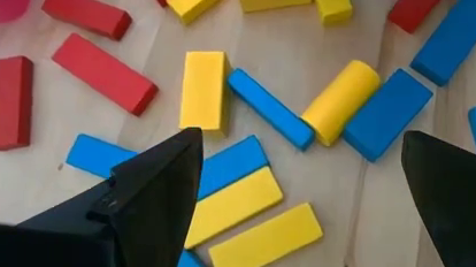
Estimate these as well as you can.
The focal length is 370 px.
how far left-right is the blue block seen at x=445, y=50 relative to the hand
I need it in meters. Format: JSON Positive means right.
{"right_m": 0.125}
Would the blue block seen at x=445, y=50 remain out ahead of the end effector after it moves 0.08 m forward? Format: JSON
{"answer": true}
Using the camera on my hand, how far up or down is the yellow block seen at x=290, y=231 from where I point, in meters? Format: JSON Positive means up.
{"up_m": -0.123}
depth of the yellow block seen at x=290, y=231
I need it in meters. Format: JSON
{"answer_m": 0.251}
